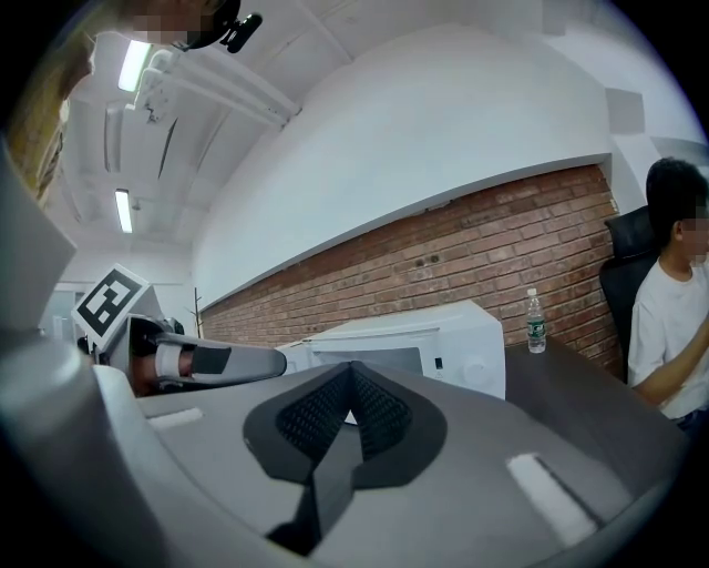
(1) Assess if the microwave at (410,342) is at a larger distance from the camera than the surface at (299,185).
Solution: no
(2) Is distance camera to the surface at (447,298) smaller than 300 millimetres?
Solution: no
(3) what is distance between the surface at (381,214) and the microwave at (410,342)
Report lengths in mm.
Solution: 571 millimetres
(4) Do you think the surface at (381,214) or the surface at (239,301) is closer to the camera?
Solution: the surface at (381,214)
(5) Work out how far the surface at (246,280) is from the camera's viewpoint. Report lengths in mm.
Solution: 1320 millimetres
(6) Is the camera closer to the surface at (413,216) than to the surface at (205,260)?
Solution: yes
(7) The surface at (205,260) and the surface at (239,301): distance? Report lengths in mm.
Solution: 1383 millimetres
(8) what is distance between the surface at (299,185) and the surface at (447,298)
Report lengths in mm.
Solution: 1070 millimetres
